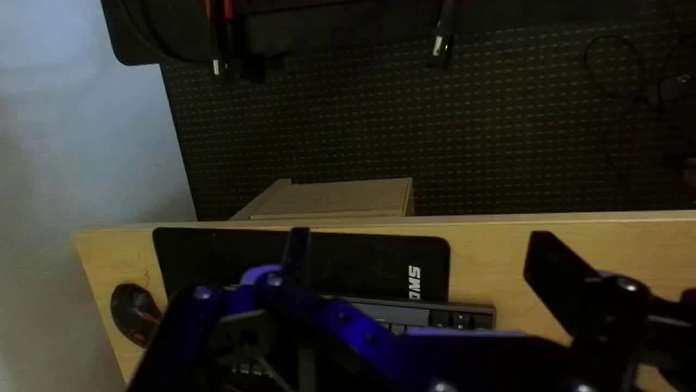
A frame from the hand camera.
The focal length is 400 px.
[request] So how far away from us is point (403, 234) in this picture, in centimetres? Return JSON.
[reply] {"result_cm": 48.7}
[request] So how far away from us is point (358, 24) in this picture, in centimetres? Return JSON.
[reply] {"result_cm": 44.7}
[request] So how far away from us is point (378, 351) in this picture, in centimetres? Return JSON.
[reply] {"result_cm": 8.1}
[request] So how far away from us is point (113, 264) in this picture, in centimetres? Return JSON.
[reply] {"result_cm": 60.3}
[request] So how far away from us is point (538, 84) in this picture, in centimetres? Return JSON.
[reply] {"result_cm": 110.3}
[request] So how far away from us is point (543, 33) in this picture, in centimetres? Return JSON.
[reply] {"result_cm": 106.5}
